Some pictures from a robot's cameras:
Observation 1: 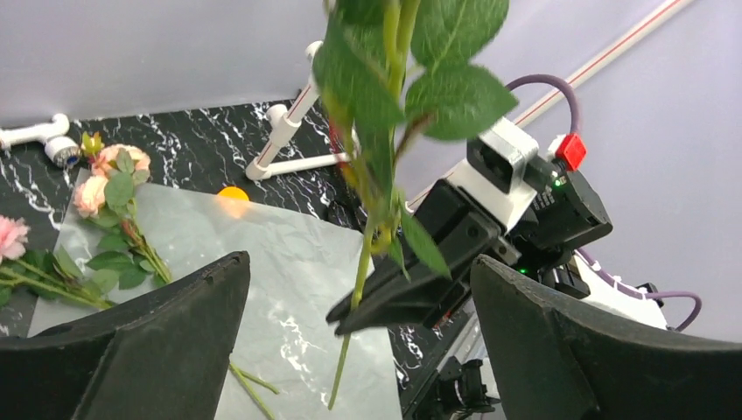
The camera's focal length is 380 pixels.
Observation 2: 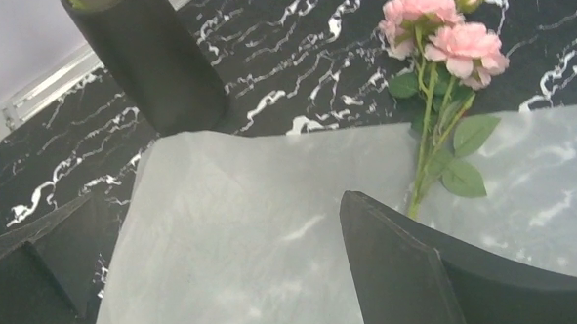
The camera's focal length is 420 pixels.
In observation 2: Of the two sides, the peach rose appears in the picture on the right.
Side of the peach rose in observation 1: left.
